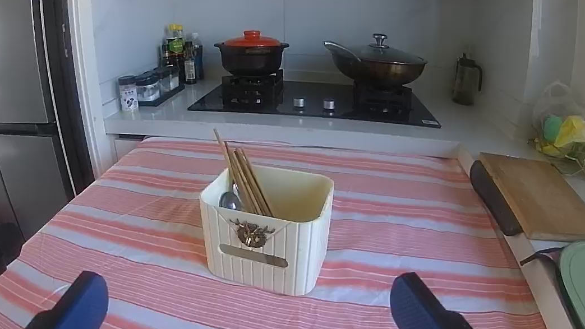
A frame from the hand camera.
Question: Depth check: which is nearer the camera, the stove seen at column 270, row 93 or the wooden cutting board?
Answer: the wooden cutting board

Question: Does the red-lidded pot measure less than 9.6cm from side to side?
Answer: no

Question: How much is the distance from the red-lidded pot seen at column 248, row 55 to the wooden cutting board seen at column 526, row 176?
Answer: 85.5cm

